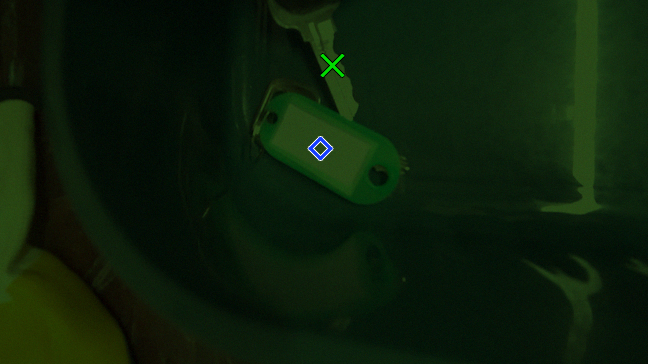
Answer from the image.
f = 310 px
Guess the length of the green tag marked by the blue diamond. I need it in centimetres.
Measured end to end, the green tag marked by the blue diamond is approximately 4.9 centimetres.
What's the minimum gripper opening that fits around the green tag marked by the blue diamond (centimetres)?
The estimated width of the green tag marked by the blue diamond is 2.2 centimetres.
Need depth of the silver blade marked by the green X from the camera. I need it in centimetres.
The distance between the lens and the silver blade marked by the green X is 10.7 centimetres.
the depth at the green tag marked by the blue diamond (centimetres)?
From where the picture was taken, the green tag marked by the blue diamond is about 10.2 centimetres away.
